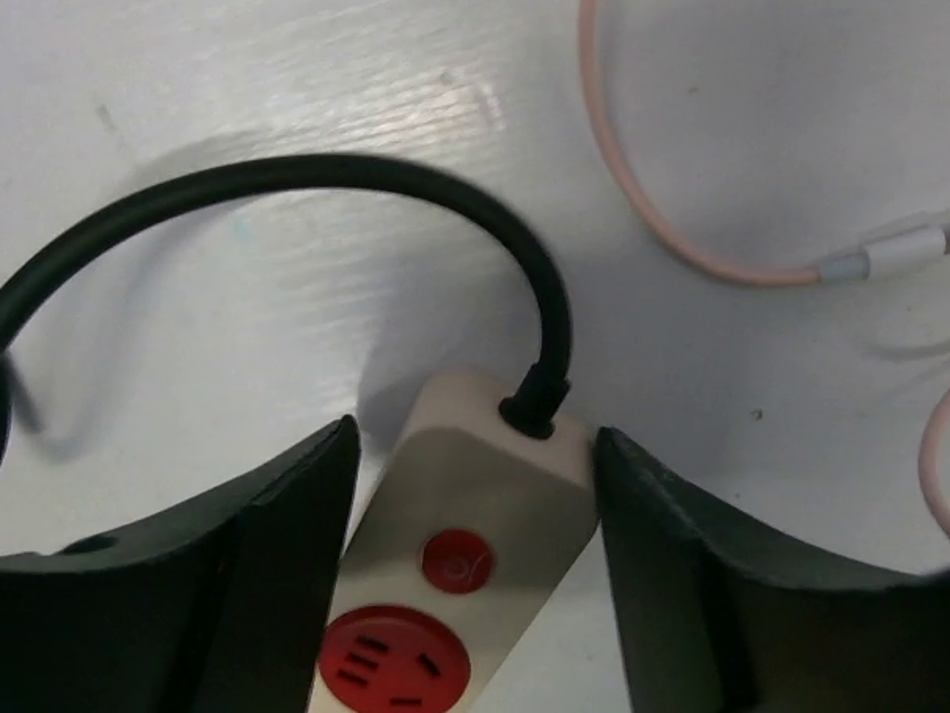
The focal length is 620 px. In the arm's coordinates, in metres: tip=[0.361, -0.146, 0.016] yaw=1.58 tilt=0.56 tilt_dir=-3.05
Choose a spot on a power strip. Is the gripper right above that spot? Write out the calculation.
Power strip: at (479, 519)
Spot straight below the gripper: (475, 438)
Gap right in the image ≈ 0.003 m
Gap up in the image ≈ -0.009 m
Image right, in the arm's axes = (cos(yaw), sin(yaw)) = (cos(1.58), sin(1.58)) = (-0.009, 1.000)
Image up, in the arm's axes = (-sin(yaw), cos(yaw)) = (-1.000, -0.009)
Move = gap right × image right + gap up × image up = 0.003 × (-0.009, 1.000) + (-0.009) × (-1.000, -0.009) = (0.009, 0.003) m
Target = tip + move = (0.361, -0.146) + (0.009, 0.003) = (0.370, -0.143) m
Length of the move = √(0.009² + 0.003²) = 0.009 m
Lined up (within 0.02 m)? 0.009 < 0.02, so yes
